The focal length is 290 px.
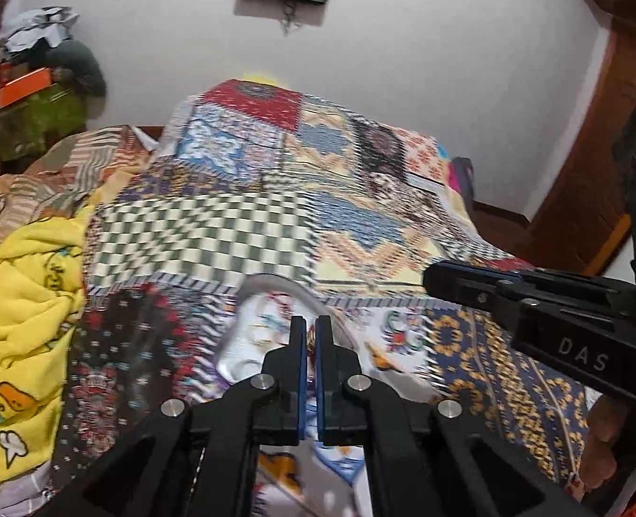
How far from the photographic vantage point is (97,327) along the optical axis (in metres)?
0.213

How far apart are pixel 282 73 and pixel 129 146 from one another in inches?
32.57

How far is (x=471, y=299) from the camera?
0.123 metres

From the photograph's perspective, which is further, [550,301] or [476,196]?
[476,196]

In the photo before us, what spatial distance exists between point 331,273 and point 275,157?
37.9 cm

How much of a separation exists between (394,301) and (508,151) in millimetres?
1883

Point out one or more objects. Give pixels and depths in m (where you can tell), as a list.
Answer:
- yellow blanket (24, 302)
- patchwork bedspread (359, 231): 0.312 m
- heart-shaped purple tin (260, 321): 0.213 m
- wooden door (595, 161)

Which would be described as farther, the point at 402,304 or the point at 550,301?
the point at 402,304

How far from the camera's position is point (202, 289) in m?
0.237

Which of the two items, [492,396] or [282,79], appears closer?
[492,396]

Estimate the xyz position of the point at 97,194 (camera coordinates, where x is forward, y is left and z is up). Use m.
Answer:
(0.420, 0.416, 0.118)

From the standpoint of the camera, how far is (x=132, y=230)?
0.281 meters

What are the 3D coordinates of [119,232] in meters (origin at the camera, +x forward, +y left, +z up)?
(0.276, 0.228, 0.028)

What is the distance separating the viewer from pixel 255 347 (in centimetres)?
19.4

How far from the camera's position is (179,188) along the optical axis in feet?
1.390

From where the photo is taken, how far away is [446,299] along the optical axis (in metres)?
0.136

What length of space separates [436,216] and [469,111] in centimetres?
119.9

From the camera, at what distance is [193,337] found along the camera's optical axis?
8.25 inches
